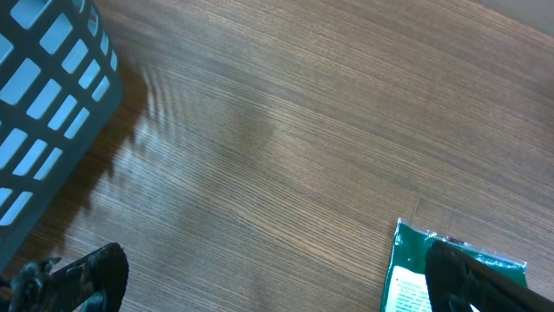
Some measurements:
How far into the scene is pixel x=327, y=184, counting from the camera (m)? I'd estimate 0.285 m.
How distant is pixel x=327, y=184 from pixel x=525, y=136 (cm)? Best guess: 23.9 cm.
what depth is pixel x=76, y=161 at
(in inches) It's 10.2 in away.
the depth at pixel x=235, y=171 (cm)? It's about 27.9 cm away.
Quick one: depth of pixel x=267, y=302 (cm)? 25.0 cm.
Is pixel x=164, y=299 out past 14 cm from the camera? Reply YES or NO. YES.
